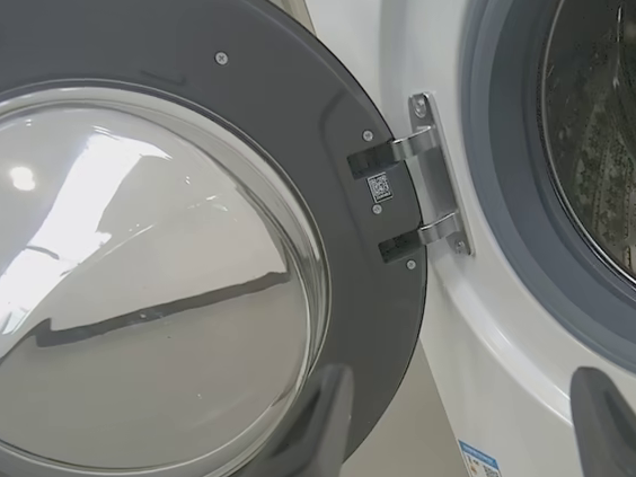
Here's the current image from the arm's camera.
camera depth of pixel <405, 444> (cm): 86.5
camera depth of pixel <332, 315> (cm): 45.6
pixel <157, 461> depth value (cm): 44.9
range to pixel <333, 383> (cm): 9.8
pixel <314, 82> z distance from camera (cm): 42.8
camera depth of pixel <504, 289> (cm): 46.2
